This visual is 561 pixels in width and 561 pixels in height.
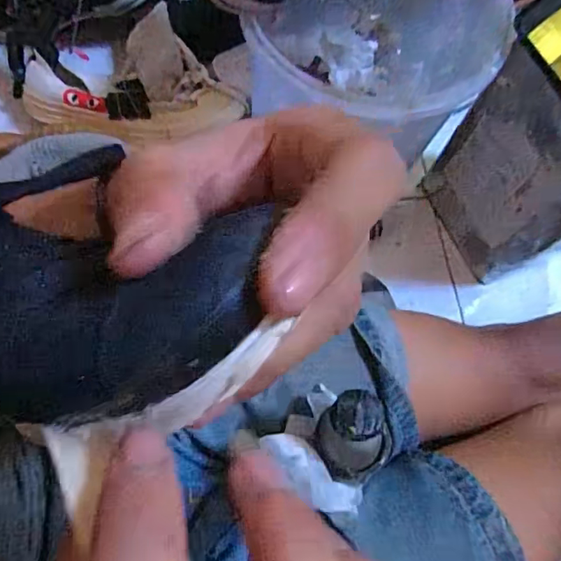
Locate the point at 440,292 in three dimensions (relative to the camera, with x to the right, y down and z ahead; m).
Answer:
(0.188, 0.020, 0.612)

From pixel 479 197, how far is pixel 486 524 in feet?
1.246

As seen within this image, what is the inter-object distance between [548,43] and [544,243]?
0.185 meters

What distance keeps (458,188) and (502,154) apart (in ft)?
0.307

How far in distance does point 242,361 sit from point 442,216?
608 mm

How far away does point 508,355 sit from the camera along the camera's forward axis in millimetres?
486

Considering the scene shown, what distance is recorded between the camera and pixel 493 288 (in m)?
0.620

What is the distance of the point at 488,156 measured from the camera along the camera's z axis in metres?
0.579

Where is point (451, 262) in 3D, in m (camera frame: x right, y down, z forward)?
(0.208, -0.017, 0.638)

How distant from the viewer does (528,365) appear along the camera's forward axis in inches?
19.06

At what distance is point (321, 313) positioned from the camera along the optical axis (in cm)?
12.8

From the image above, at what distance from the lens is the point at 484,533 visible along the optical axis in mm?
350

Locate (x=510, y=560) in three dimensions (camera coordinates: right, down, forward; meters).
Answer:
(0.156, 0.196, 0.344)

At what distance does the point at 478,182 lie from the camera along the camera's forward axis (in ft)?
1.983

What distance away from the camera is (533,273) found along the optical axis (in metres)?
0.625

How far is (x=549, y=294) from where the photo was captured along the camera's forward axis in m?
0.621
